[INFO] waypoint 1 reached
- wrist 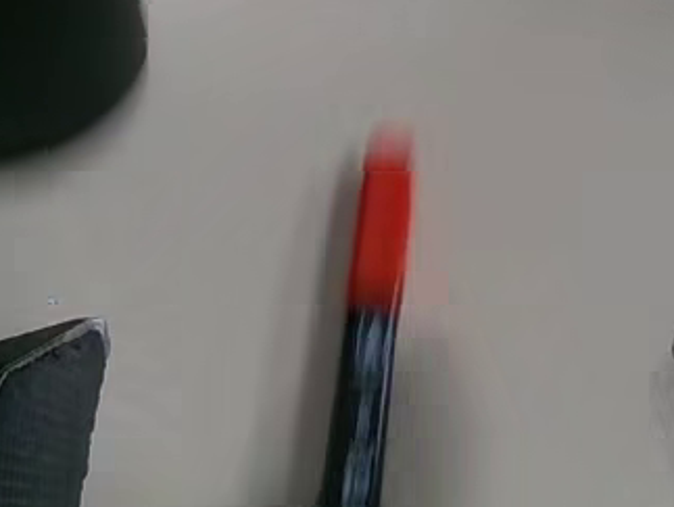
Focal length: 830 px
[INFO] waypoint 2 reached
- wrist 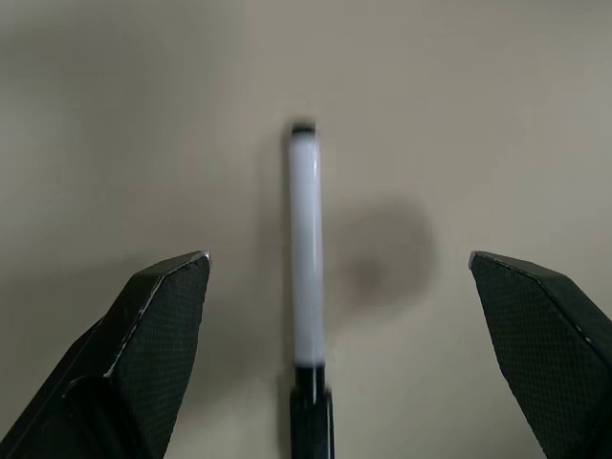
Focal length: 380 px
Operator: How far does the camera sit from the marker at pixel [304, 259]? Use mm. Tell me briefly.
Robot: It's about 115 millimeters away.
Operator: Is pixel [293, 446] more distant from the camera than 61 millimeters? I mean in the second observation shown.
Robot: yes
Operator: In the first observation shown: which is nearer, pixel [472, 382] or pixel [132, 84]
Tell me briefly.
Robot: Pixel [472, 382], by the look of it.
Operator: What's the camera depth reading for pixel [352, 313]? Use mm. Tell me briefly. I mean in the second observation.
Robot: 116 millimeters or so.
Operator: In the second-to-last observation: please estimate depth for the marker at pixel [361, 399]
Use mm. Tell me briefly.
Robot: About 135 millimeters.
